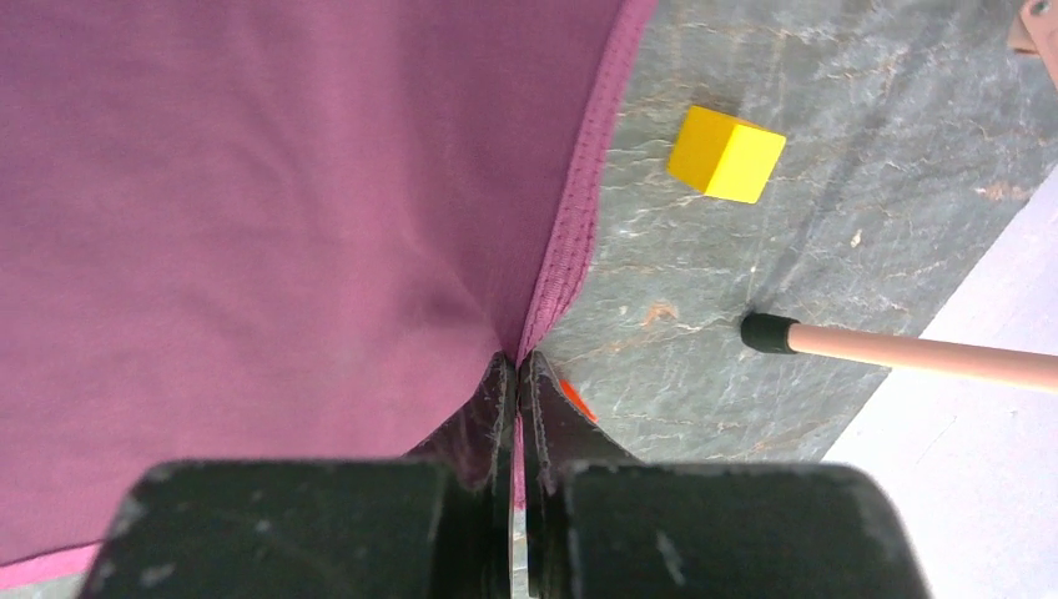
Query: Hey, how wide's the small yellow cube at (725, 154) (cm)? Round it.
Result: 4
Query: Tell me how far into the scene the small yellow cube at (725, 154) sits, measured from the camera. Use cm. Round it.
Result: 18
